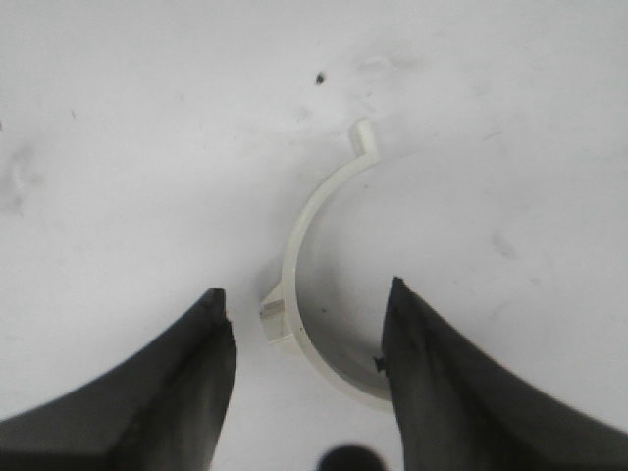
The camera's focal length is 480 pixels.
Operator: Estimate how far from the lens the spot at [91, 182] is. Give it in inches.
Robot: 8.8 in
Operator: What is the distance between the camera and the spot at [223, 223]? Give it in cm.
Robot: 22.9 cm
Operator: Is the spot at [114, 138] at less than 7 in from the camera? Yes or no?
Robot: No
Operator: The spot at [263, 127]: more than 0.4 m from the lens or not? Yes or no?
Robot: No
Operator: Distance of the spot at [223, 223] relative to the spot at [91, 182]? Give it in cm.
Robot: 6.3 cm
